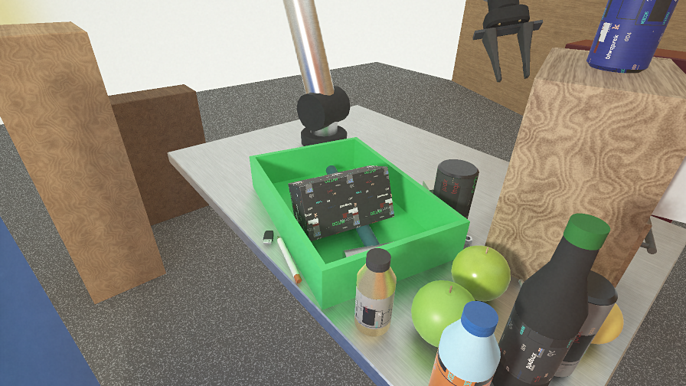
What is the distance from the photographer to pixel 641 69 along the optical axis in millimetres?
465

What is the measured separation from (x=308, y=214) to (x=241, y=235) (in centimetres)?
16.8

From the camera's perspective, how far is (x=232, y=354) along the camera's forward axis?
57.77 inches

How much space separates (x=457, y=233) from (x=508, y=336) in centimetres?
20.8

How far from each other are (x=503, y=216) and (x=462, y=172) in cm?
12.8

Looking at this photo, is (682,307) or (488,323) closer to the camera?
(488,323)

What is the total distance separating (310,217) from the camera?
0.585 meters

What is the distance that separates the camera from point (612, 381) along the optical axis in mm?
1404

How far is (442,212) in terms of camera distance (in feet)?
2.008

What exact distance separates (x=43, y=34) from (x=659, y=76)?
161.4 centimetres

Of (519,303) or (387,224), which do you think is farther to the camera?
(387,224)

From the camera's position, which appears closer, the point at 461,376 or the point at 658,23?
the point at 461,376

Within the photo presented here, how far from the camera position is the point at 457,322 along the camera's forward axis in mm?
340

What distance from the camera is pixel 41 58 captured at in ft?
3.915

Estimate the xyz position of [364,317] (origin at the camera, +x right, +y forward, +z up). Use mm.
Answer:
(27, 458, -160)

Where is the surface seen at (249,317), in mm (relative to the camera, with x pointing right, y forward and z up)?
(-429, 1625, -569)

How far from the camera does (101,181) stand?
1467mm
